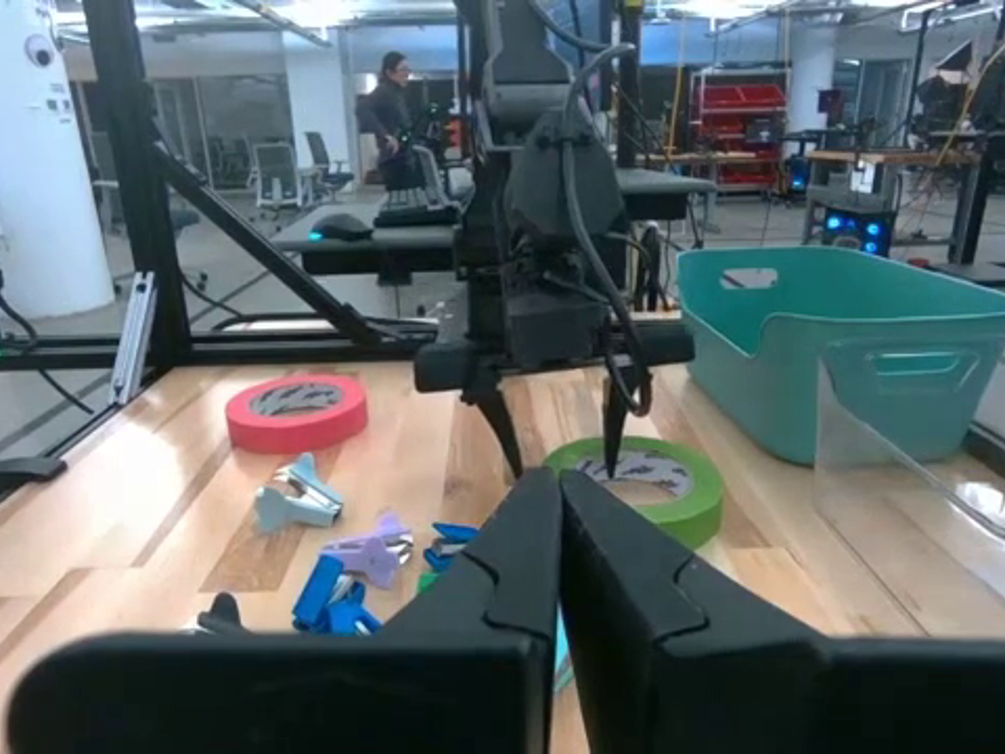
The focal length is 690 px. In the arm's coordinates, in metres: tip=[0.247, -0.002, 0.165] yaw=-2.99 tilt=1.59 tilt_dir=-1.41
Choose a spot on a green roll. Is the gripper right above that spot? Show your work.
Green roll: pixel (656, 461)
Going straight down, the gripper lands: below the image
Offset right in the image ~ 0.103 m
Offset up in the image ~ 0.334 m
Image right, in the arm's axes = (cos(yaw), sin(yaw)) = (cos(-2.99), sin(-2.99)) = (-0.989, -0.151)
Image up, in the arm's axes = (-sin(yaw), cos(yaw)) = (0.151, -0.989)
Move = offset right * image right + offset up * image up = 0.103 * (-0.989, -0.151) + 0.334 * (0.151, -0.989) = (-0.051, -0.346) m
Goal = tip + move = (0.247, -0.002) + (-0.051, -0.346) = (0.196, -0.348) m
Length of the move = sqrt((-0.051)**2 + (-0.346)**2) = 0.350 m
Lined up (within 0.02 m)? 0.350 >= 0.02, so no
